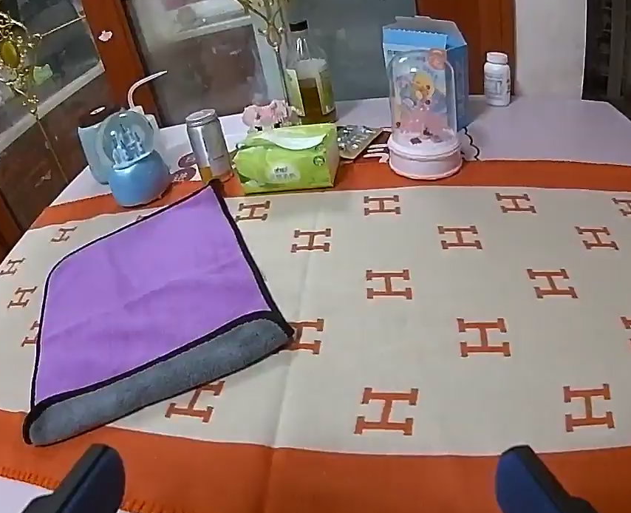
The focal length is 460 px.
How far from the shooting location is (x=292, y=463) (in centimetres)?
32.5

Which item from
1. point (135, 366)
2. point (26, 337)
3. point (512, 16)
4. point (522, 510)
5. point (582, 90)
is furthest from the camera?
point (582, 90)

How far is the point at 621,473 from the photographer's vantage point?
26.1cm

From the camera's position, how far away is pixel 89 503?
0.084 metres

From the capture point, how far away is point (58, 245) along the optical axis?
2.186 feet

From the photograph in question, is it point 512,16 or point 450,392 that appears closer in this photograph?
point 450,392

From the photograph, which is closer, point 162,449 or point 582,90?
point 162,449

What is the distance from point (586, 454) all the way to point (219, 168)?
61.9 cm

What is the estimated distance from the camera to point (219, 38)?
0.897 m

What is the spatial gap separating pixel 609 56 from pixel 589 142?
2928mm

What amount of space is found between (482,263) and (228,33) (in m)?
0.743

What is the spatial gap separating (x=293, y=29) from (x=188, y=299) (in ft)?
1.664

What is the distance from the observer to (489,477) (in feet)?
0.945

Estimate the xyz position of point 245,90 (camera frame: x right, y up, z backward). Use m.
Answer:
(-0.158, 0.386, -0.986)

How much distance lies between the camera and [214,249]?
1.823ft

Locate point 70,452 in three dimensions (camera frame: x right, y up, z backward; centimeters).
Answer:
(-23.7, -18.1, -35.8)

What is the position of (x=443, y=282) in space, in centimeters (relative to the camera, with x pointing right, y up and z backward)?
(13.3, -2.5, -45.5)

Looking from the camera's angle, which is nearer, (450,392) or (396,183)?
(450,392)

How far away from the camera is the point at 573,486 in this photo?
0.265 metres

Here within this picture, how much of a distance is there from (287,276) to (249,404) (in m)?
0.165

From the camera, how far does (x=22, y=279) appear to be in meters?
0.611

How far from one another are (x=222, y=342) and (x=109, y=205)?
1.476 feet

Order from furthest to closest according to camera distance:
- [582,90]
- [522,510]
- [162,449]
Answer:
[582,90], [162,449], [522,510]
